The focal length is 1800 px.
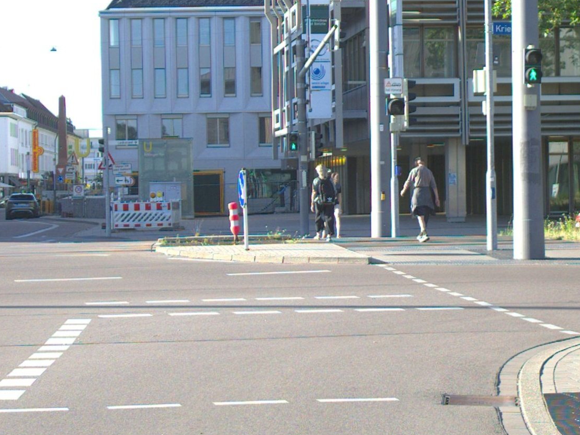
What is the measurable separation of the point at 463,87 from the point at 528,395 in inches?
2095

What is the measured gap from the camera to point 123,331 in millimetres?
17367

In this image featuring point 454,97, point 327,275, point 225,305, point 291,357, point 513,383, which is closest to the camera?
point 513,383

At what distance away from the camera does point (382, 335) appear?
55.9 ft

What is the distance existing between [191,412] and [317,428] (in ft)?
3.28

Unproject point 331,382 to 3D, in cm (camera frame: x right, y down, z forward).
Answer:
(30, 118, 1302)

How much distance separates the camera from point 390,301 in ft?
69.1

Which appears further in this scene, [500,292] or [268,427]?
[500,292]

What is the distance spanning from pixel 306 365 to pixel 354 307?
6.15 m

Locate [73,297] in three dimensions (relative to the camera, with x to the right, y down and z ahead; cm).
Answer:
(-260, 96, 2161)

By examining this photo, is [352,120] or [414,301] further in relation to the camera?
[352,120]

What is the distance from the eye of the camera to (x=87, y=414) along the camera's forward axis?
11402mm

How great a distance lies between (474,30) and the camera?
214 ft

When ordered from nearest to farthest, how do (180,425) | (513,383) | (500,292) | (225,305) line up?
1. (180,425)
2. (513,383)
3. (225,305)
4. (500,292)

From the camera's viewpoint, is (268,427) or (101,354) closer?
(268,427)

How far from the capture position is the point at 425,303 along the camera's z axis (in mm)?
20765

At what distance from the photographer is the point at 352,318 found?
18.9 m

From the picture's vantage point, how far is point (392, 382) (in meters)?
13.0

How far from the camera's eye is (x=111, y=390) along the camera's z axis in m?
12.8

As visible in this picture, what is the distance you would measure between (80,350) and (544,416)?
556cm

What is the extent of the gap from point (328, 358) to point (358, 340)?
74.7 inches

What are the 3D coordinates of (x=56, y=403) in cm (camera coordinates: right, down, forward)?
(-155, 122, 1194)

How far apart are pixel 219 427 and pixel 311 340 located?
5754 millimetres
